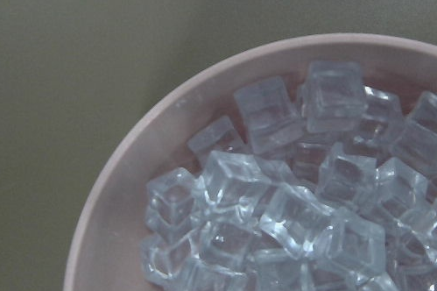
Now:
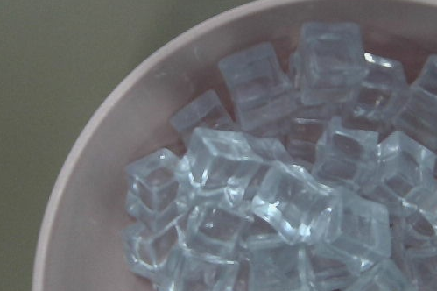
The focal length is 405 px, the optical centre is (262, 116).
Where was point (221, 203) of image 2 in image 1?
[232, 219]
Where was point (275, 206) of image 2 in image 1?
[282, 224]
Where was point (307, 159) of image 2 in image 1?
[311, 180]
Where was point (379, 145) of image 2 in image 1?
[377, 170]
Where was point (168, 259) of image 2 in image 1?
[182, 269]
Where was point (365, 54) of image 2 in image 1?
[365, 88]
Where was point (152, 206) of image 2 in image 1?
[170, 220]
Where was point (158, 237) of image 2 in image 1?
[173, 248]
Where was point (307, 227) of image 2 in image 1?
[311, 244]
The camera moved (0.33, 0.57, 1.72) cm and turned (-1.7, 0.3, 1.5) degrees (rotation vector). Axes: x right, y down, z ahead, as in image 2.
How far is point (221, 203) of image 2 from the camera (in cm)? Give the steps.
In image 1: (232, 219)
Lens distortion: small
Without the rotation = (232, 219) rotated by (1.7, -0.3, -1.5) degrees = (233, 207)
Parallax in x = 233 - 221 = 12 px
Pixels from centre = 233 - 262 = -29 px
Depth = (focal length · move right - pixels from centre · move ahead) / parallax = (405 · 0.33 - (-29) · 1.72) / 12 = (133.65 - (-49.88)) / 12 = 183.53 / 12 = 15.3 cm
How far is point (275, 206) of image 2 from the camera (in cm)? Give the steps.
In image 1: (282, 224)
Lens distortion: small
Without the rotation = (282, 224) rotated by (1.7, -0.3, -1.5) degrees = (282, 211)
Parallax in x = 282 - 275 = 7 px, too small to triangulate
Estimated depth ≈ 15.6 cm
